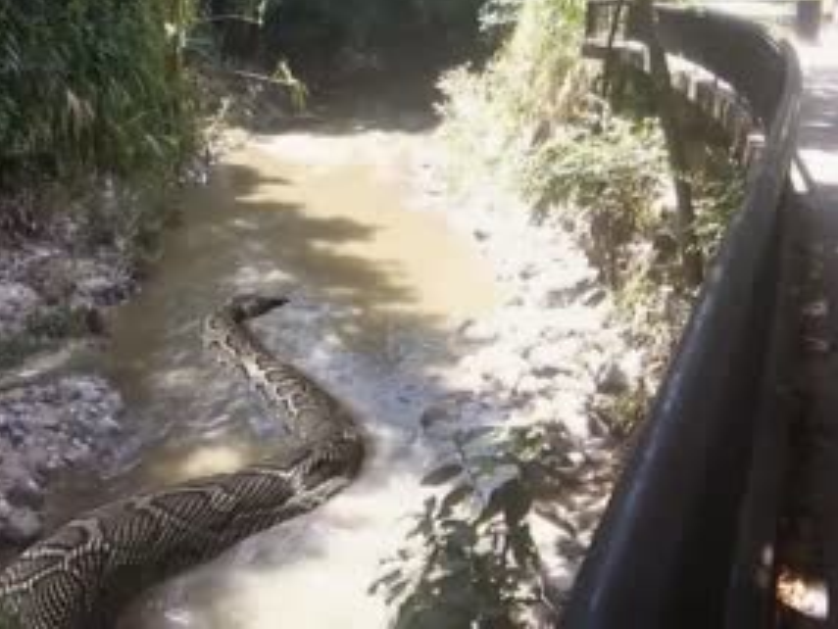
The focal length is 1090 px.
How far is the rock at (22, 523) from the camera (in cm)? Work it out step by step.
Edge pixels: (1, 527), (44, 527)
Actual size ≈ 25.3 cm
Size in the image = 44 − 1 = 43 px
Depth = focal length × actual size / size in the image = 1090 × 25.3 / 43 = 641.3 cm
